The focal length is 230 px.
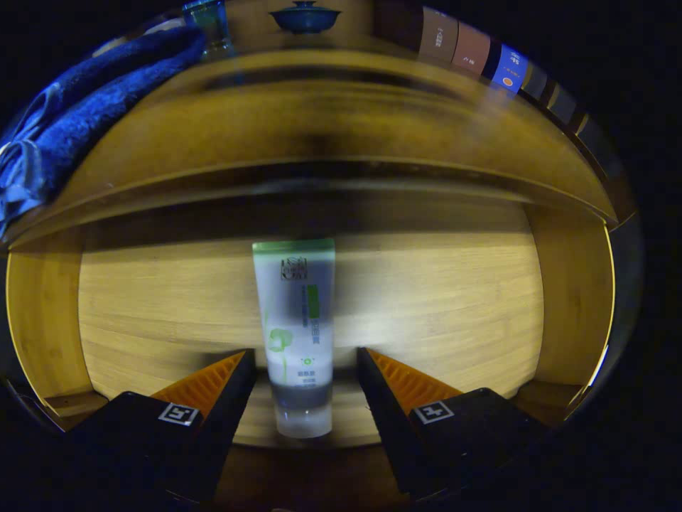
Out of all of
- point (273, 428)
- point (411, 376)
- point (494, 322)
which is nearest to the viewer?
point (411, 376)

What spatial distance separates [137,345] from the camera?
12.1cm

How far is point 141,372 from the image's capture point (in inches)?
4.55

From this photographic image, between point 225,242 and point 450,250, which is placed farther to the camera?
point 450,250

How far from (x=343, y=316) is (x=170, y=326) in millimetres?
130

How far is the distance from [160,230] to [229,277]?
0.256 feet

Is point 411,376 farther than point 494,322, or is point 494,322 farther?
point 494,322

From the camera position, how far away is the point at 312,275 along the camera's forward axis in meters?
0.12

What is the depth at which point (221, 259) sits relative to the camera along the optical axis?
0.15 m

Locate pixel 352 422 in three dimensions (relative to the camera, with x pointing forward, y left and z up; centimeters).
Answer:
(13.5, -1.5, -14.5)

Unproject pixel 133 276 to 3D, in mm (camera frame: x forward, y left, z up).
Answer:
(136, 170, -17)

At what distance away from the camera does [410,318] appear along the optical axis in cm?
15.6

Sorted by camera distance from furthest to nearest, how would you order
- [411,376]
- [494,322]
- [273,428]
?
[494,322] → [273,428] → [411,376]

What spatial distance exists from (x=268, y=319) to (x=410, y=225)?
0.12 metres

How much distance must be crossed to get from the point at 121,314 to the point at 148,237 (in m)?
0.08

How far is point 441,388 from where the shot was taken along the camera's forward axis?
8.2 centimetres

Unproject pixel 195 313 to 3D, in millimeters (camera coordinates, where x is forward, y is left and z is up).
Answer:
(139, 104, -48)

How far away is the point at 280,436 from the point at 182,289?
0.513 feet

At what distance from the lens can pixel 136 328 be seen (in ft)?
0.41

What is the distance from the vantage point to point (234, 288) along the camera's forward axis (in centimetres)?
14.7

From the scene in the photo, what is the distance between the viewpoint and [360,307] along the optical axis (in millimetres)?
153

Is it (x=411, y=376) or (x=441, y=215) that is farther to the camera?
(x=441, y=215)

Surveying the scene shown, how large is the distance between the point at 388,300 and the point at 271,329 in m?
0.08
